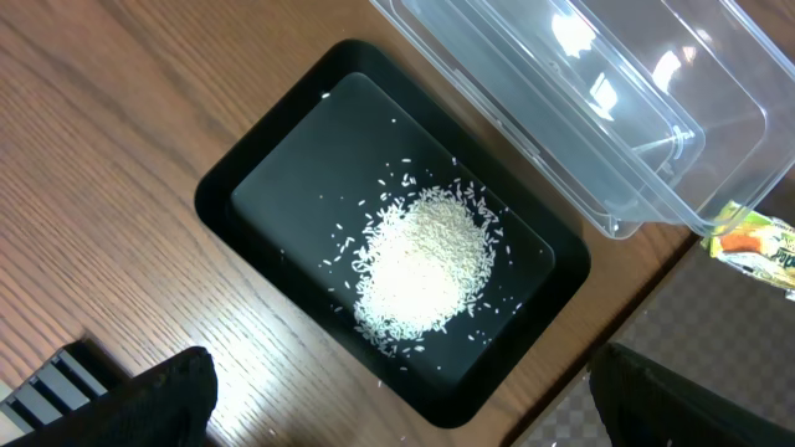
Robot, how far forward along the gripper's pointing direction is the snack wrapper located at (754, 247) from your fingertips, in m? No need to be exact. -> Approximately 0.24 m
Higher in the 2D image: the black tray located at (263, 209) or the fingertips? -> The black tray located at (263, 209)
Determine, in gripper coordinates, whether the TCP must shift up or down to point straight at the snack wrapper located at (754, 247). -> Down
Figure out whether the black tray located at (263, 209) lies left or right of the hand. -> Left
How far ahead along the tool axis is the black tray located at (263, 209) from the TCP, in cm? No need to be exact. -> Approximately 24 cm
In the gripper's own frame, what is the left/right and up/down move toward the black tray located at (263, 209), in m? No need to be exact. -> Left by 0.11 m, down by 0.06 m
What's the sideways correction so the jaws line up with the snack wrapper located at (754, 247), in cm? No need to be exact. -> Right by 32 cm
